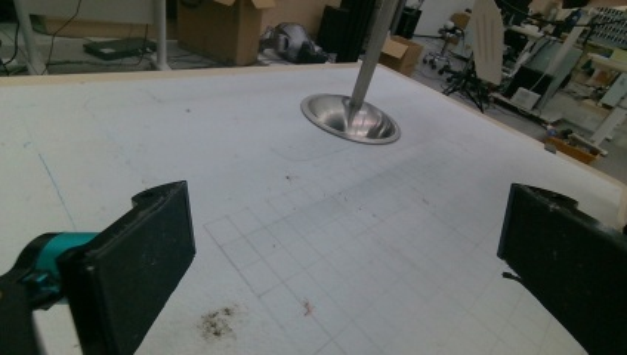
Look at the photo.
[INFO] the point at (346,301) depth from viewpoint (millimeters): 217
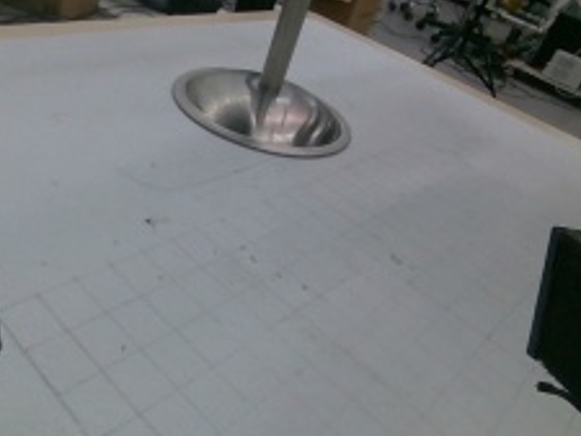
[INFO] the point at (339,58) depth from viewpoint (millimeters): 652
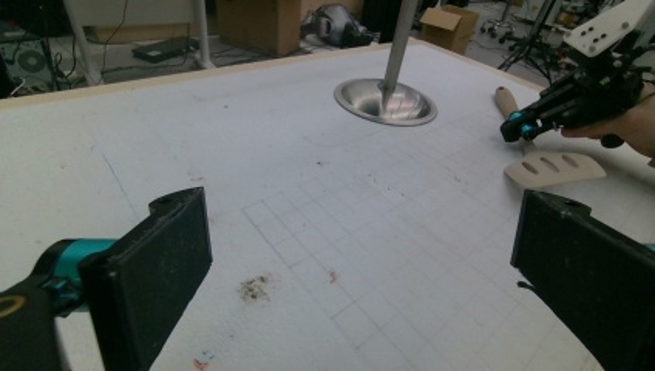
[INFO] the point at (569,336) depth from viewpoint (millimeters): 228
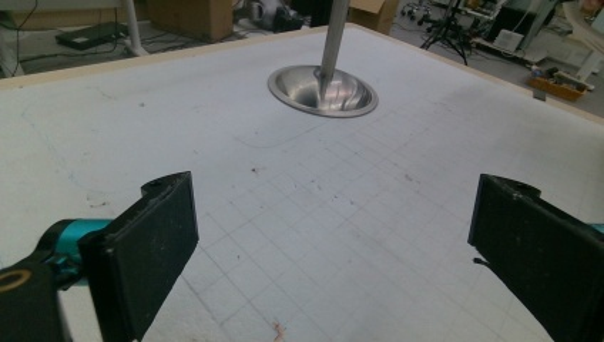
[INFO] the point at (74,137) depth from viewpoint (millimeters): 274
